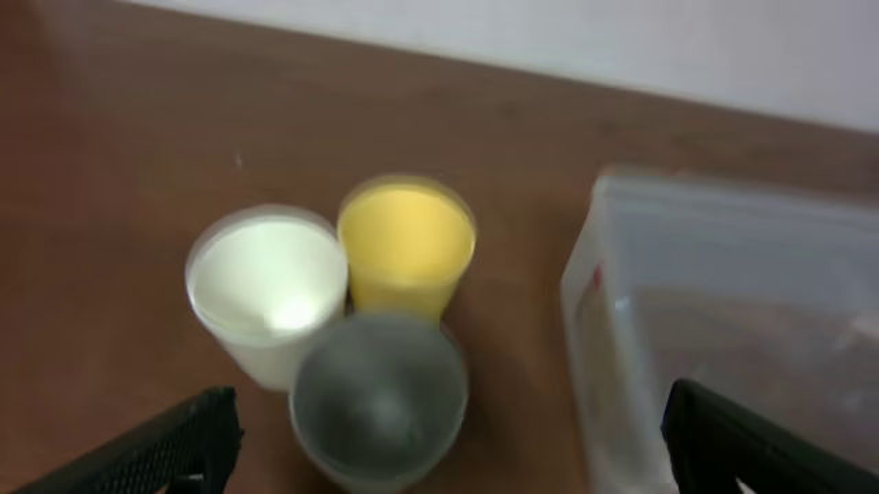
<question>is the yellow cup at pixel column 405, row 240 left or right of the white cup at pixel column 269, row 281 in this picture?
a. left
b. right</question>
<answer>b</answer>
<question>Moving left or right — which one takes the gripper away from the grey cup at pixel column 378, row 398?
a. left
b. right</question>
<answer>b</answer>
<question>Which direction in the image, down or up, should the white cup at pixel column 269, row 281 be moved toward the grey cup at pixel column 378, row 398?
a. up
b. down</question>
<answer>b</answer>
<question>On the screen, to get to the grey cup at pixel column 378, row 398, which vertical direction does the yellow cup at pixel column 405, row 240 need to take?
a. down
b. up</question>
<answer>a</answer>
